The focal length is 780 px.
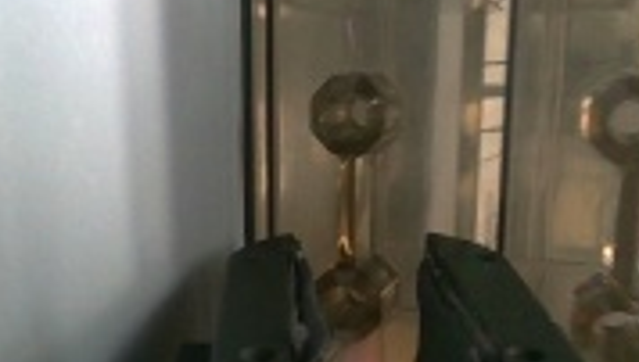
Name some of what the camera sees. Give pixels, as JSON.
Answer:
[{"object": "small brass dumbbell-shaped drawer handle", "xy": [353, 206]}]

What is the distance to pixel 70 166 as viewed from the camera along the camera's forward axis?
0.08m

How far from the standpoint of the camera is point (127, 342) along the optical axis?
82 mm

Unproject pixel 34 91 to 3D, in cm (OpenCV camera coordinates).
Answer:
(-2.6, -0.8, 7.1)

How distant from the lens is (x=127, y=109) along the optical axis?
0.09 m

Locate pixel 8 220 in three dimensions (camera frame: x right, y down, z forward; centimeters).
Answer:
(-2.8, 0.4, 6.8)

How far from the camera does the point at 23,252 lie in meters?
0.07

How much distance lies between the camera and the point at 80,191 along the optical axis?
78 mm

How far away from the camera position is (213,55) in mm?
103

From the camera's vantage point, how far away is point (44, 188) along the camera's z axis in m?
0.07

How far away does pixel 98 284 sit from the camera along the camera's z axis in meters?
0.08

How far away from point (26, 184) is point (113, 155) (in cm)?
1.4
